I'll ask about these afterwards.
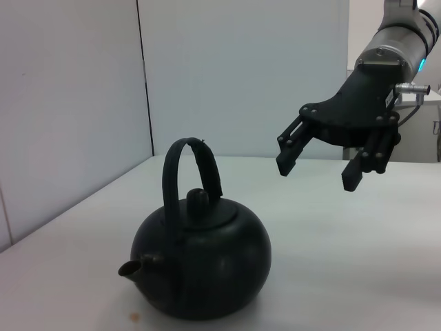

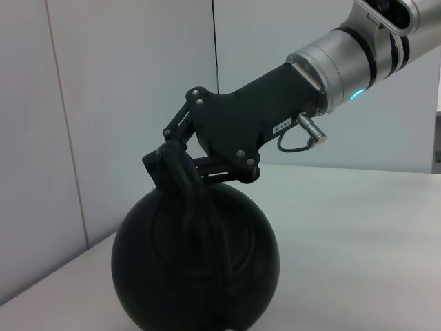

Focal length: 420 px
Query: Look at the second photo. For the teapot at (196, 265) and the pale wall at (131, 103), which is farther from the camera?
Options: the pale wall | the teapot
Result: the pale wall
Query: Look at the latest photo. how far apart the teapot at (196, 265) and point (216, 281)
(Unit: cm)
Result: 1.7 centimeters
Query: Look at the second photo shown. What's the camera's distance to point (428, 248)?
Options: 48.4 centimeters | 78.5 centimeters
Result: 48.4 centimeters
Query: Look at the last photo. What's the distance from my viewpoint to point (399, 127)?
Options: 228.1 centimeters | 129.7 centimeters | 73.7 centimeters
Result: 73.7 centimeters
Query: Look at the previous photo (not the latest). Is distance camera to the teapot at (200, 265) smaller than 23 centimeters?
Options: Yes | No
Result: No
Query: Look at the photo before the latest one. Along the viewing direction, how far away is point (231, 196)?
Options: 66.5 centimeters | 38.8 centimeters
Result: 66.5 centimeters
